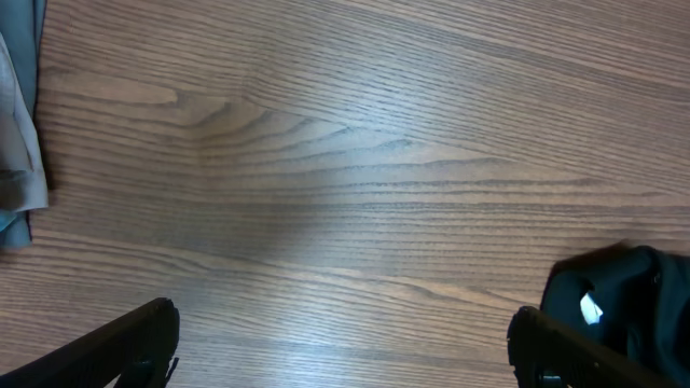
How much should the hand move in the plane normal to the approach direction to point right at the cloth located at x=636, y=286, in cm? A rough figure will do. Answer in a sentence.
Aligning the claw with the cloth located at x=636, y=286 in the gripper frame takes 27 cm to the right and 14 cm down.
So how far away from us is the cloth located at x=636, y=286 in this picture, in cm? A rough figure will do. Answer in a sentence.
The distance between the camera and the cloth located at x=636, y=286 comes out to 32 cm.
